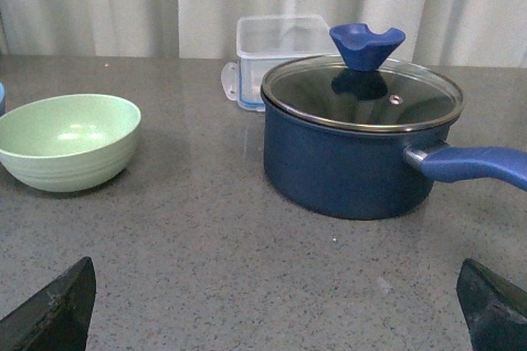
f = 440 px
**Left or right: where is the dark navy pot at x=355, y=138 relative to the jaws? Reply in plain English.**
Easy: right.

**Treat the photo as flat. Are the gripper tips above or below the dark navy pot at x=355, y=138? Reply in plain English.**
In the photo, the gripper tips are below the dark navy pot at x=355, y=138.

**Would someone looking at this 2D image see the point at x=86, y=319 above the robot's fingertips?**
No.

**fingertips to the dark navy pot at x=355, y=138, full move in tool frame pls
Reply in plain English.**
The gripper should go 8.1 cm right, 7.1 cm down and 21.5 cm forward.

